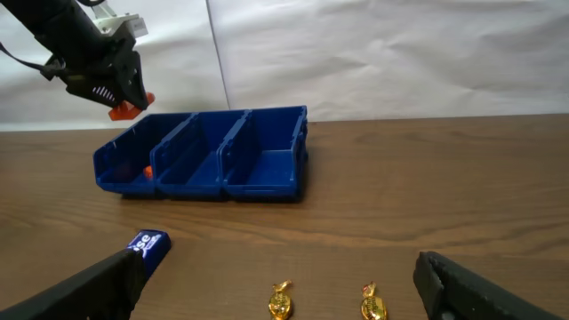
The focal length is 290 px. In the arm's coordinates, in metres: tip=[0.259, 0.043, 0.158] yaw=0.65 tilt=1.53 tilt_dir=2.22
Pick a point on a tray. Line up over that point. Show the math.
Tray: pixel (259, 164)
Spot straight below the gripper: below the picture
Gap right in the picture ≈ -0.067 m
Gap up in the picture ≈ 0.343 m
Picture right, in the arm's axes = (cos(yaw), sin(yaw)) = (cos(0.65), sin(0.65)) = (0.796, 0.605)
Picture up, in the arm's axes = (-sin(yaw), cos(yaw)) = (-0.605, 0.796)
Move = gap right × picture right + gap up × picture up = -0.067 × (0.796, 0.605) + 0.343 × (-0.605, 0.796) = (-0.261, 0.232) m
Target = tip + move = (0.259, 0.043) + (-0.261, 0.232) = (-0.002, 0.275) m
Length of the move = √((-0.261)² + 0.232²) = 0.349 m
Lined up before the move (within 0.02 m)? 0.349 ≥ 0.02, so no
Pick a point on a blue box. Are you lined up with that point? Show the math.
Blue box: pixel (150, 244)
Spot straight below the gripper: below the picture
Gap right in the picture ≈ -0.171 m
Gap up in the picture ≈ 0.159 m
Picture right, in the arm's axes = (cos(yaw), sin(yaw)) = (cos(0.65), sin(0.65)) = (0.796, 0.605)
Picture up, in the arm's axes = (-sin(yaw), cos(yaw)) = (-0.605, 0.796)
Move = gap right × picture right + gap up × picture up = -0.171 × (0.796, 0.605) + 0.159 × (-0.605, 0.796) = (-0.232, 0.023) m
Target = tip + move = (0.259, 0.043) + (-0.232, 0.023) = (0.027, 0.066) m
Length of the move = √((-0.232)² + 0.023²) = 0.233 m
Lined up (within 0.02 m)? 0.233 ≥ 0.02, so no
